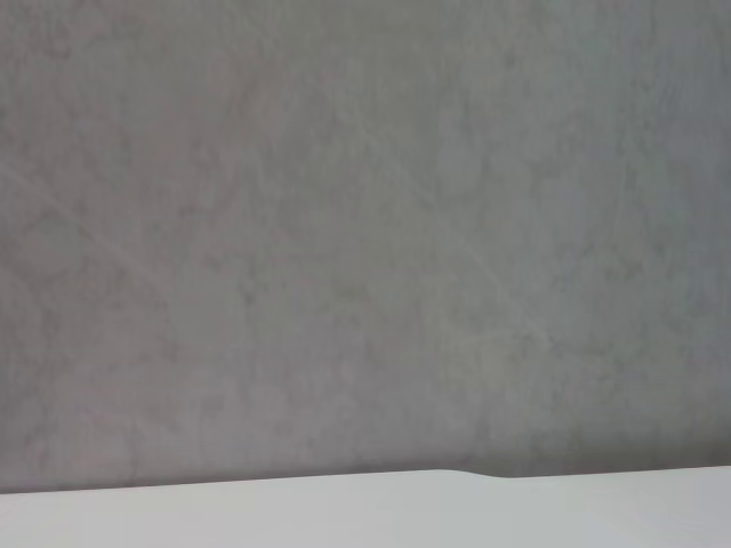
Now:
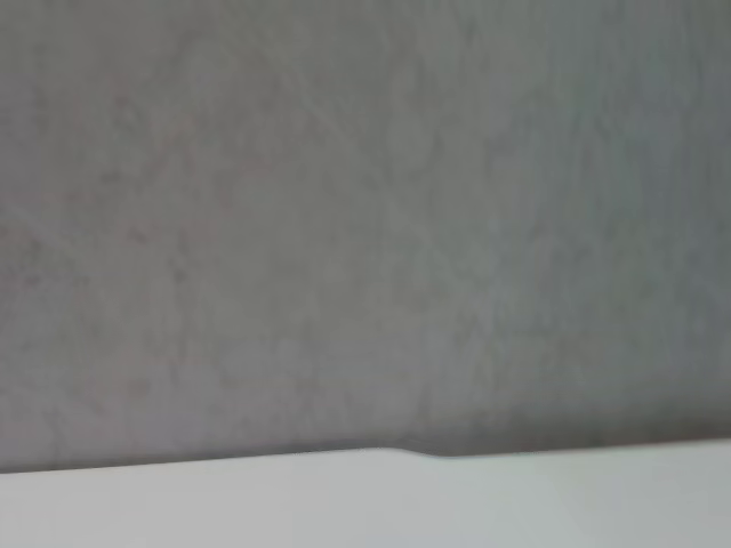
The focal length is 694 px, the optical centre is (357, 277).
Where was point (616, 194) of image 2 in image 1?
[660, 216]
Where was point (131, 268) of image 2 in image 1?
[206, 292]
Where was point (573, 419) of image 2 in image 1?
[632, 441]
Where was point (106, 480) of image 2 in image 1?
[180, 494]
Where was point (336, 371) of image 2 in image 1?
[395, 391]
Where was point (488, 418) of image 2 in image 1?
[545, 439]
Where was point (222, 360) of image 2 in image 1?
[287, 379]
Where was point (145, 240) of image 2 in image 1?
[219, 265]
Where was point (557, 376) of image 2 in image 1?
[613, 397]
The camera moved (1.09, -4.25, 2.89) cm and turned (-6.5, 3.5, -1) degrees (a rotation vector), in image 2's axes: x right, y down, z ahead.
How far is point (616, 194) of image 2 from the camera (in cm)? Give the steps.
Same point in image 1: (660, 216)
Lens distortion: small
Without the rotation = (660, 216) rotated by (6.5, -3.5, 1) degrees = (617, 143)
Disparity in y = 143 - 194 = -51 px
Pixels from centre = 143 - 277 = -134 px
Depth = (focal length * move down - pixels from centre * move ahead) / disparity = (694 * (-4.25) - (-134) * 2.89) / (-51) = (-2949.5 - (-387.26)) / (-51) = -2562.24 / (-51) = 50.2 cm
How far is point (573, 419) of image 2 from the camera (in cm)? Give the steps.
Same point in image 1: (632, 441)
Lens distortion: small
Without the rotation = (632, 441) rotated by (6.5, -3.5, 1) degrees = (577, 361)
Disparity in y = 361 - 419 = -58 px
Pixels from centre = 361 - 277 = 84 px
Depth = (focal length * move down - pixels from centre * move ahead) / disparity = (694 * (-4.25) - 84 * 2.89) / (-58) = (-2949.5 - 242.76) / (-58) = -3192.26 / (-58) = 55.0 cm
